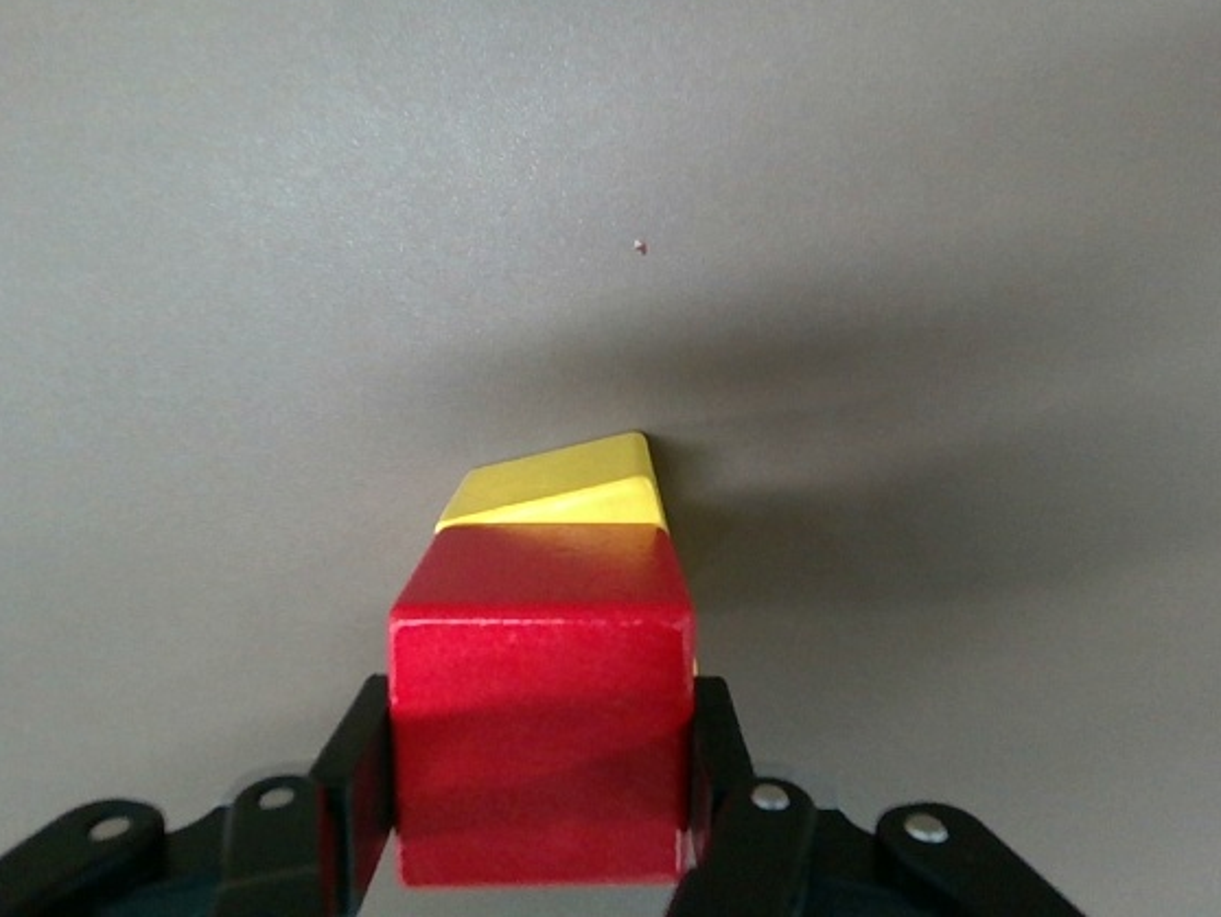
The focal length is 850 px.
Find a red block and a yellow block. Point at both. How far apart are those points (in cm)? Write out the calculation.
Red block: pixel (539, 633), depth ≈ 13.8 cm
Yellow block: pixel (598, 480), depth ≈ 19.3 cm
Gap in the image plane ≈ 2.2 cm
Depth gap = 19.3 − 13.8 = 5.5 cm
Distance = √(gap in the image plane² + depth gap²) = √(2.2² + 5.5²) = 5.9 cm
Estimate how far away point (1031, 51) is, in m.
0.210
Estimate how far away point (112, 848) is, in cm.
10.2
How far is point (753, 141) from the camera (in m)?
0.215
